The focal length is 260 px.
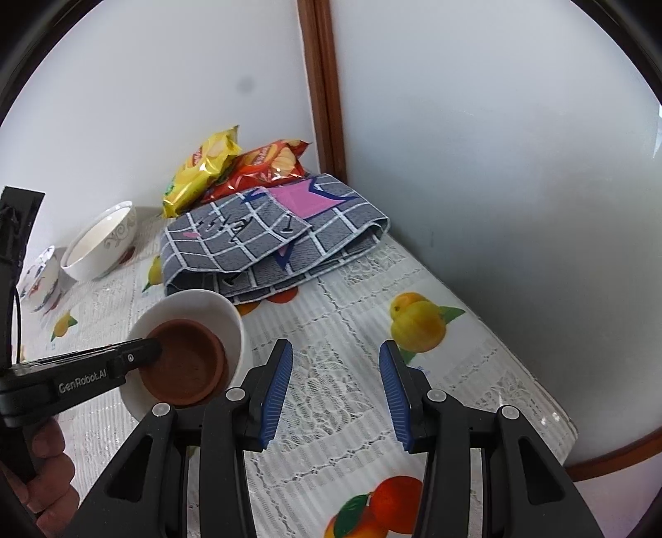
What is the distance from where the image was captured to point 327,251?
25.5cm

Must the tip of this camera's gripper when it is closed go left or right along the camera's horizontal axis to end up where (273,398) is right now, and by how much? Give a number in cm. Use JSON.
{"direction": "left", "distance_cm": 2.4}

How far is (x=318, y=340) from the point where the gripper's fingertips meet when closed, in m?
0.094

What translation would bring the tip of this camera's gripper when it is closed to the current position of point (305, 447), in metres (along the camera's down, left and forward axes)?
(0.083, 0.024, 0.027)

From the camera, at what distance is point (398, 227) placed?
0.494m

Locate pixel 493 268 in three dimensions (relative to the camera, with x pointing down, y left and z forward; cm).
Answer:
(-2.0, -22.5, 31.6)

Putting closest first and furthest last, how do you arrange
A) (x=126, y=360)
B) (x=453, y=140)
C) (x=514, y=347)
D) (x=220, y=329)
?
(x=126, y=360), (x=220, y=329), (x=453, y=140), (x=514, y=347)

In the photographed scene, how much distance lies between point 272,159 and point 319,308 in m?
0.267

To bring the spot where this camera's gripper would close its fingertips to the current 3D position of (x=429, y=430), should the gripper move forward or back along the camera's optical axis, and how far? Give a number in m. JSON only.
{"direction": "back", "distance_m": 0.064}

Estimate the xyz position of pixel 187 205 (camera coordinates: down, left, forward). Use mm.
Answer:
(-138, 266, 386)

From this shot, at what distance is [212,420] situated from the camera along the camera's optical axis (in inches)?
2.45

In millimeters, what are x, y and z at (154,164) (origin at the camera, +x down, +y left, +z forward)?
(-246, 381, 392)

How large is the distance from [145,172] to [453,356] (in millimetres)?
615

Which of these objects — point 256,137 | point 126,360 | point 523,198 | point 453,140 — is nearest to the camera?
point 126,360

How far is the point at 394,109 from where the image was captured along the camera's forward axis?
1.125 feet

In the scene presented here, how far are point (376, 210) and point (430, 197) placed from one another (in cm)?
16.7

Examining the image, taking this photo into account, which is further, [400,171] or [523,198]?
[400,171]

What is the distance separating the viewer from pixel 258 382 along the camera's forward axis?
0.084 m

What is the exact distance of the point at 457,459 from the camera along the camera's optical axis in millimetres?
49

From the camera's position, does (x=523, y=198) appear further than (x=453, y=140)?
No

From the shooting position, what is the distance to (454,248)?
0.377 meters

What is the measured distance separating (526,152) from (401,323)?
9.26 inches

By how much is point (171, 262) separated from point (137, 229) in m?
0.342

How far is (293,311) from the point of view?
244 mm

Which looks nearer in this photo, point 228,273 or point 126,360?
point 126,360

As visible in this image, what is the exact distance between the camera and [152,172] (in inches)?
15.68

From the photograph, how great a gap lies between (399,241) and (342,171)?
0.226m
